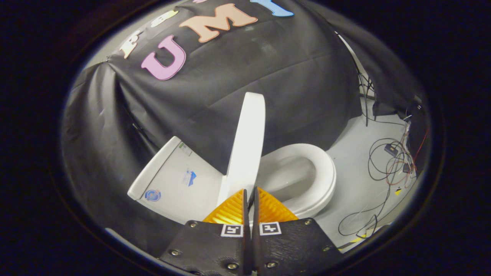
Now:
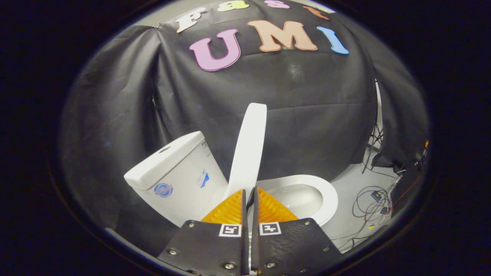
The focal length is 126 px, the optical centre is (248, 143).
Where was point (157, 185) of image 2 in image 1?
[146, 193]
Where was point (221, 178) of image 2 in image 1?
[212, 171]
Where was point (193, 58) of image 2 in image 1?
[149, 74]
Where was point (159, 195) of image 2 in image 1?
[150, 200]
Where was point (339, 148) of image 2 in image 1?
[328, 107]
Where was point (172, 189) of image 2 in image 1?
[159, 193]
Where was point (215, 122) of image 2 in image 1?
[193, 121]
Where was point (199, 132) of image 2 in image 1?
[174, 137]
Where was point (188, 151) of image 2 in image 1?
[165, 158]
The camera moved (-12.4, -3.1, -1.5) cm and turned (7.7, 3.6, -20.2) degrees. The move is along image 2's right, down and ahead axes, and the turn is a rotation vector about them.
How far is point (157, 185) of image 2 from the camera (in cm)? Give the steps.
In image 1: (146, 193)
Lens distortion: too large to triangulate
Depth ~ 20.4 cm
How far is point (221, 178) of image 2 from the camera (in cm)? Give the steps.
In image 1: (212, 171)
Lens distortion: too large to triangulate
Depth ~ 50.6 cm
